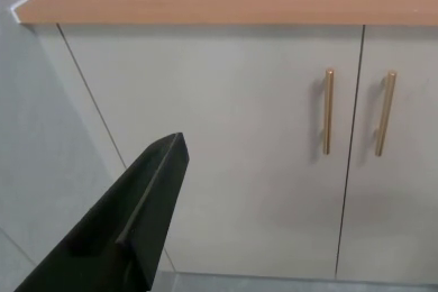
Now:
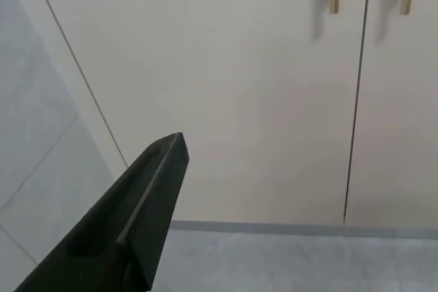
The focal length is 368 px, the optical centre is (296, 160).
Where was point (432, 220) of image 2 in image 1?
[408, 275]
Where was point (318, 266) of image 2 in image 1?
out of view
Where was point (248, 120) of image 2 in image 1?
[258, 209]
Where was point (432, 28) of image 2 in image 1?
[400, 157]
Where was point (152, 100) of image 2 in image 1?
[182, 195]
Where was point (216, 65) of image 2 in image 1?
[234, 175]
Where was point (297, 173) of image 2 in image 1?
[296, 243]
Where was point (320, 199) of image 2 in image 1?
[315, 260]
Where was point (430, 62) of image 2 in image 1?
[400, 176]
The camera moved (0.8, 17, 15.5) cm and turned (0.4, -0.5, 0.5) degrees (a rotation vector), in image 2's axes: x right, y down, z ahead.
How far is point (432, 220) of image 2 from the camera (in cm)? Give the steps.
Same point in image 1: (408, 275)
Lens distortion: small
Corrected for the turn = (408, 275) rotated by (-0.4, 0.5, -0.5) degrees = (413, 277)
Disparity in y = 277 - 220 = 57 px
Pixels from centre = 277 - 160 = 117 px
Depth = (focal length × move down - pixels from centre × move ahead) / disparity = (368 × 17 - 117 × 15.5) / 57 = (6256 - 1813.5) / 57 = 4442.5 / 57 = 77.9 cm
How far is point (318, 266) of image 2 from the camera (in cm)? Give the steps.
Same point in image 1: out of view, so can't triangulate
Estimated depth ≈ 84.6 cm
